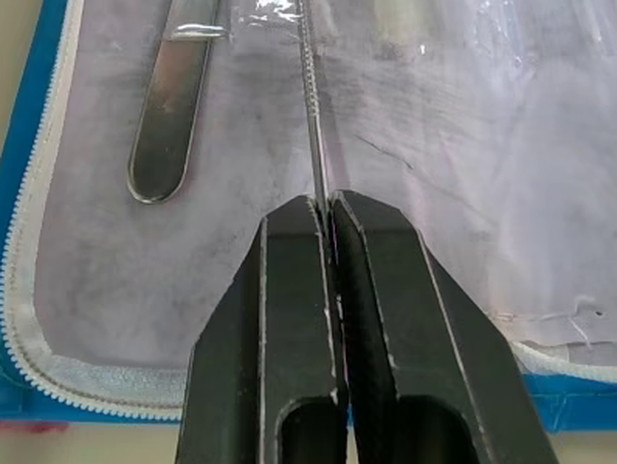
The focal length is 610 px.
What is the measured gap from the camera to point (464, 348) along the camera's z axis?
2.56 inches

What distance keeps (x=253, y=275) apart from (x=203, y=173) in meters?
0.049

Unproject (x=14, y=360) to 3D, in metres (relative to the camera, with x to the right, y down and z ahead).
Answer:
(-0.049, 0.021, 0.100)

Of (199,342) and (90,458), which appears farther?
(90,458)

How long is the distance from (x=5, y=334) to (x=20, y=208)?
2.4 centimetres

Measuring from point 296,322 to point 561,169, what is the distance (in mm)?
87

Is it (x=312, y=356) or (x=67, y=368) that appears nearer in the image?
(x=312, y=356)

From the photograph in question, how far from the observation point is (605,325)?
0.391 ft

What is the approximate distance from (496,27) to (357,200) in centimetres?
7.0

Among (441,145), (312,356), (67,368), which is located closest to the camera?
(312,356)

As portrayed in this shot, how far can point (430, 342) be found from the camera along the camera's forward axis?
0.065 m

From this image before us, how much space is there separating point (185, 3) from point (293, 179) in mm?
49

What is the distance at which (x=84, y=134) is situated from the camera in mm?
117

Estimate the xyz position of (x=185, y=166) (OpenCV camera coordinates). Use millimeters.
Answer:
(-24, -13, 118)

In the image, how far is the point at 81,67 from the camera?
12.2 centimetres

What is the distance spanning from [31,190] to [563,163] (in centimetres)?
10.8

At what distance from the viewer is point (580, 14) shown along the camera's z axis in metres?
0.141

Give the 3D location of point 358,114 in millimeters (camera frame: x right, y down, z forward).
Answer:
(10, -25, 127)

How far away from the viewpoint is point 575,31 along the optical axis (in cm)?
14.0

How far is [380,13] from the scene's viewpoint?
13.7cm

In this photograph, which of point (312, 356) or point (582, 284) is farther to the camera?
point (582, 284)

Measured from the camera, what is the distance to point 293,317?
66 millimetres

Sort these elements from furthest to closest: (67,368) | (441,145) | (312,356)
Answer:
1. (441,145)
2. (67,368)
3. (312,356)
